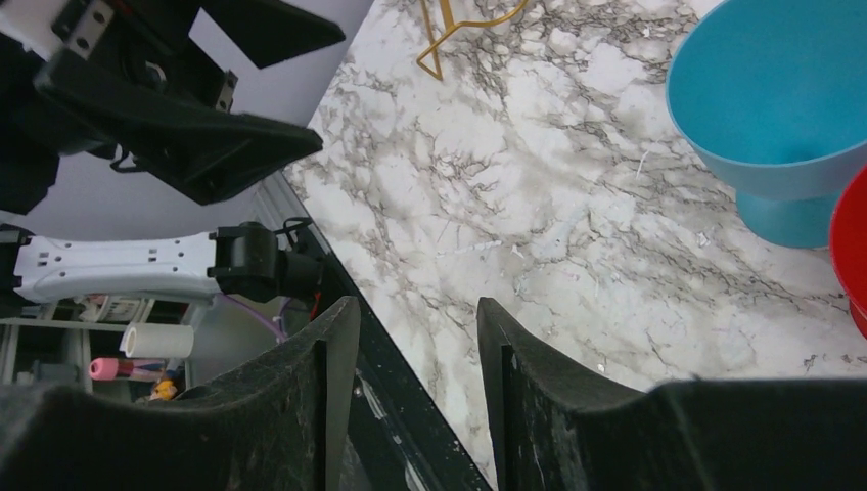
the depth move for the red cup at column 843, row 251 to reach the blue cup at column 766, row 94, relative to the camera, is farther
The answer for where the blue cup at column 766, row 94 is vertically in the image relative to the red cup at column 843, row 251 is up.
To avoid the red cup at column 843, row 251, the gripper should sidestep left.
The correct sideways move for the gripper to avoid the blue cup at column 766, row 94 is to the left.
